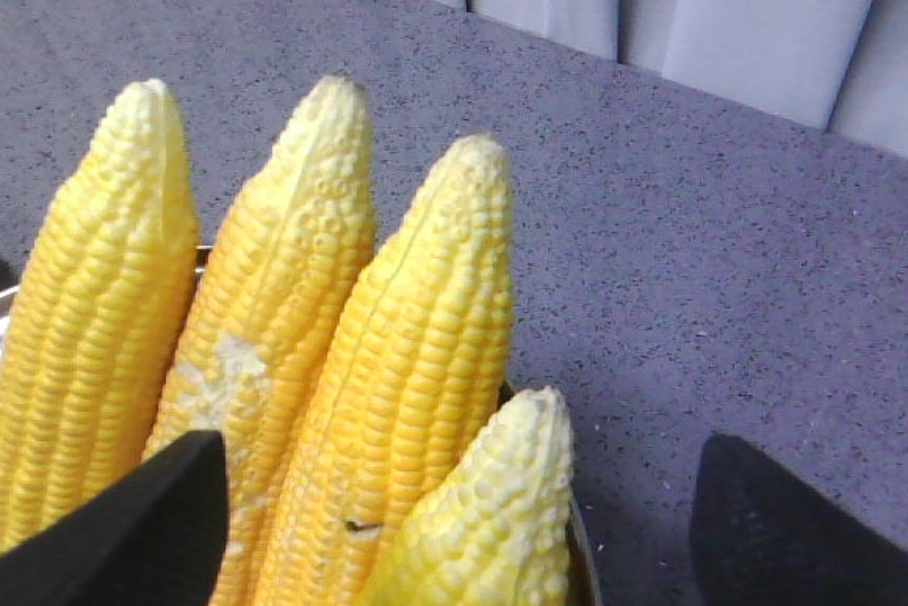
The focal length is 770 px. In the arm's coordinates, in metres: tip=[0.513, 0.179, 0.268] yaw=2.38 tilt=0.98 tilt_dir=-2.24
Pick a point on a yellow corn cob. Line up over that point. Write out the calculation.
Yellow corn cob: at (100, 304)
Going straight down, the gripper lands at: (481, 542)
Offset right in the picture ≈ -0.097 m
Offset up in the picture ≈ 0.066 m
Picture right, in the arm's axes = (cos(yaw), sin(yaw)) = (cos(2.38), sin(2.38)) = (-0.724, 0.690)
Picture up, in the arm's axes = (-sin(yaw), cos(yaw)) = (-0.690, -0.724)
Move = offset right · picture right + offset up · picture up = -0.097 · (-0.724, 0.690) + 0.066 · (-0.690, -0.724) = (0.025, -0.115) m
Goal = tip + move = (0.513, 0.179) + (0.025, -0.115) = (0.538, 0.064) m
Length of the move = √(0.025² + (-0.115)²) = 0.118 m
Lined up already (within 0.02 m)? 0.118 ≥ 0.02, so no
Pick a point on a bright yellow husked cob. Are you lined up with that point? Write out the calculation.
Bright yellow husked cob: at (296, 235)
Going straight down, the gripper lands at: (481, 542)
Offset right in the picture ≈ -0.046 m
Offset up in the picture ≈ 0.077 m
Picture right, in the arm's axes = (cos(yaw), sin(yaw)) = (cos(2.38), sin(2.38)) = (-0.724, 0.690)
Picture up, in the arm's axes = (-sin(yaw), cos(yaw)) = (-0.690, -0.724)
Move = offset right · picture right + offset up · picture up = -0.046 · (-0.724, 0.690) + 0.077 · (-0.690, -0.724) = (-0.020, -0.087) m
Goal = tip + move = (0.513, 0.179) + (-0.020, -0.087) = (0.493, 0.092) m
Length of the move = √((-0.020)² + (-0.087)²) = 0.089 m
Lined up (within 0.02 m)? 0.089 ≥ 0.02, so no
